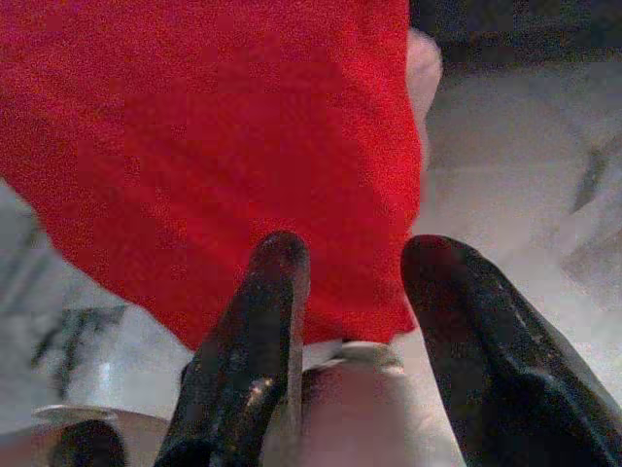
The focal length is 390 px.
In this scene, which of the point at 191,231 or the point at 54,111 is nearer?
the point at 54,111

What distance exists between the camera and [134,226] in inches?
12.55

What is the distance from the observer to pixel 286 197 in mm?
298

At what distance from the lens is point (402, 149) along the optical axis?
0.318 m

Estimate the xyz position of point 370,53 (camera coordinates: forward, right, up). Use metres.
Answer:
(0.240, 0.037, 0.107)

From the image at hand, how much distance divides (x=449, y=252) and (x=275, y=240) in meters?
0.039

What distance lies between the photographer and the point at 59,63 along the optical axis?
21.6cm

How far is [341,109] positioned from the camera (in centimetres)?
24.8

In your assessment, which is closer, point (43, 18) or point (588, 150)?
point (43, 18)

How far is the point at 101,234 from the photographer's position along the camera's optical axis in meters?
0.341

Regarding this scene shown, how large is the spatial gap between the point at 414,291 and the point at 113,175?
0.242 m

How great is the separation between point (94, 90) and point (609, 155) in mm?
683

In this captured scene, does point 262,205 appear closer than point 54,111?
No

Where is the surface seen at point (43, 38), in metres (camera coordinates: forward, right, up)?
(0.208, -0.141, 0.100)

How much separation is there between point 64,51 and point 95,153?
6.5 cm

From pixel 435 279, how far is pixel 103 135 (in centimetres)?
23.6

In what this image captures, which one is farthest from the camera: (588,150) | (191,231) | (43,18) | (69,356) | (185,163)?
(69,356)

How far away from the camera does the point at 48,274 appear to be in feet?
2.384

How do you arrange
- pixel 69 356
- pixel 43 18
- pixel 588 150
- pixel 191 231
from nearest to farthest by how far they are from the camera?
1. pixel 43 18
2. pixel 191 231
3. pixel 588 150
4. pixel 69 356

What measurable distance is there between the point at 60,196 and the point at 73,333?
515mm

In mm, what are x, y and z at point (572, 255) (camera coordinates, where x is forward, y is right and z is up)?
(588, 397, -42)

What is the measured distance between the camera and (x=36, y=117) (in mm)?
238

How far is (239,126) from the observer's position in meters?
0.244
